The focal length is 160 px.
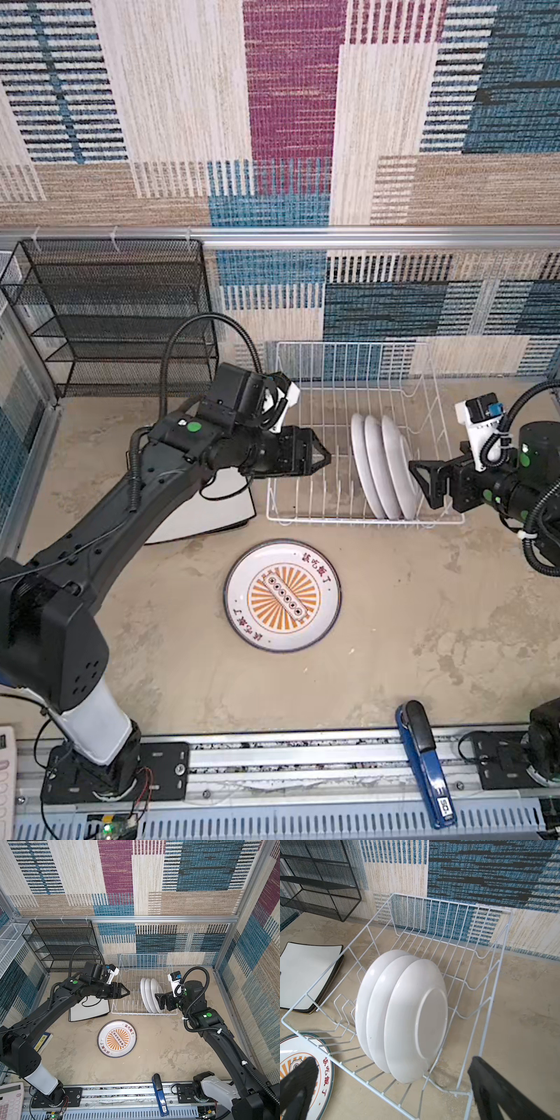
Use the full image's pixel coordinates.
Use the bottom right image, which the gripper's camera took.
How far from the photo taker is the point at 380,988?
21.5 centimetres

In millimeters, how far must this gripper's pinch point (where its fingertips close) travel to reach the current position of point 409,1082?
185

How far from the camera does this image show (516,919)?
467 mm

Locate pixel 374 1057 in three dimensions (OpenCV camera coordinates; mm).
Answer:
(-67, 106, 221)

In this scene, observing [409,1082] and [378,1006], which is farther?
[409,1082]

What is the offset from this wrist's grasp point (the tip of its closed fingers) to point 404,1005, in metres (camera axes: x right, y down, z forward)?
(-0.006, -0.016, 0.125)

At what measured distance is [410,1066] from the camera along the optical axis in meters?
0.235

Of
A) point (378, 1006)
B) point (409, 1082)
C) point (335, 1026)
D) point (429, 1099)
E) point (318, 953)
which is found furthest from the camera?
point (318, 953)

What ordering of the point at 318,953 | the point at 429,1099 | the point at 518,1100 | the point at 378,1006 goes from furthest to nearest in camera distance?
the point at 318,953 > the point at 429,1099 > the point at 378,1006 > the point at 518,1100

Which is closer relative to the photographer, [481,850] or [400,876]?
[481,850]

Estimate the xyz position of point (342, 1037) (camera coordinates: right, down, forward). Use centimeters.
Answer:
(-18.8, 13.0, 35.3)

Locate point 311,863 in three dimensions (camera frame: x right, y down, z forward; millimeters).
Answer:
(-394, -400, 511)

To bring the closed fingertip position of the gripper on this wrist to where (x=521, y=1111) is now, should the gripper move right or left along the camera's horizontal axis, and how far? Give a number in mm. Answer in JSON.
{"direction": "right", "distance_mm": 54}

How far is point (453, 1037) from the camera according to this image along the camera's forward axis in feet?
1.201

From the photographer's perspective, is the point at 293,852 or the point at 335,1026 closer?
the point at 335,1026

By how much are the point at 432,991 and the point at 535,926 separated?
1.231ft

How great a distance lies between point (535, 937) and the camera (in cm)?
48.5

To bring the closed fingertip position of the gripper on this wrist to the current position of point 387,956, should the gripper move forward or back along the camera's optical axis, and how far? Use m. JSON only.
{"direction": "forward", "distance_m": 0.156}

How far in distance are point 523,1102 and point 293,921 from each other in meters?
0.876

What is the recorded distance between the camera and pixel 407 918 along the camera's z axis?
564 millimetres

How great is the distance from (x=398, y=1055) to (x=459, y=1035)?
189mm

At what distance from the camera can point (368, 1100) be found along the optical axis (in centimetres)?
29.2

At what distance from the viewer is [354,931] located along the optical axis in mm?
575

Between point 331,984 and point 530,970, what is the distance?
550 millimetres

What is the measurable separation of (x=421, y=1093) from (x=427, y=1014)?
156 mm

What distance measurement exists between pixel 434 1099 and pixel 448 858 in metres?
0.504

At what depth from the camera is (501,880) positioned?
413mm
